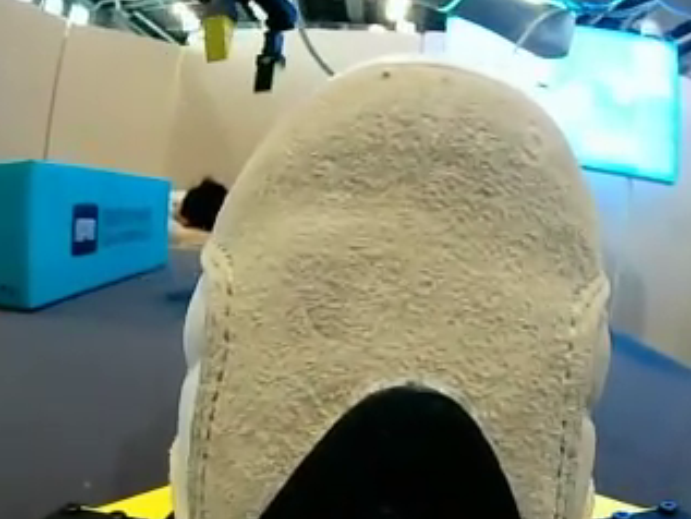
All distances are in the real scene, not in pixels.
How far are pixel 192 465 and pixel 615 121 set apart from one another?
2.02 metres

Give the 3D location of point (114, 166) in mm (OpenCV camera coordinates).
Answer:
(-1322, -556, 2378)

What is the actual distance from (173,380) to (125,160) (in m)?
2.56

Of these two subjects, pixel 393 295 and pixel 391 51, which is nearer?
pixel 393 295

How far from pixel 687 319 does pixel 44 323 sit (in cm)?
275.3

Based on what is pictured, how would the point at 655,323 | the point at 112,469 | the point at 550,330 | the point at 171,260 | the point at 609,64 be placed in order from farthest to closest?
1. the point at 655,323
2. the point at 609,64
3. the point at 171,260
4. the point at 112,469
5. the point at 550,330

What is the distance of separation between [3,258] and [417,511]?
1.492ft

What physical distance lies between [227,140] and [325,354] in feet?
8.58

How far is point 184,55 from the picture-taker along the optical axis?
2608 mm

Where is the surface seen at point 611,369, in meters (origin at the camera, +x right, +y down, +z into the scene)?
(0.227, 0.090, 0.338)

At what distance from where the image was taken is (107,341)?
31.1 cm

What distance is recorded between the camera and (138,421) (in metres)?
0.20

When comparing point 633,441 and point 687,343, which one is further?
point 687,343

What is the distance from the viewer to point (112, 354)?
0.929 ft

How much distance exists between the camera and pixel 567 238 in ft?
0.18

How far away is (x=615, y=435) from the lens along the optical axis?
0.702 feet

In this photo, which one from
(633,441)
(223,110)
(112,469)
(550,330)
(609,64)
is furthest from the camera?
(223,110)

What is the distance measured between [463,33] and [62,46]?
6.651 feet

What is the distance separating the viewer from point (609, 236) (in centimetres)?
195.7

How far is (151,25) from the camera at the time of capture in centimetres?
490.6

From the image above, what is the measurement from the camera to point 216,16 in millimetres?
344

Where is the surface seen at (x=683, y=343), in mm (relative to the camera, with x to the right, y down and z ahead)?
(1888, 422, 2047)
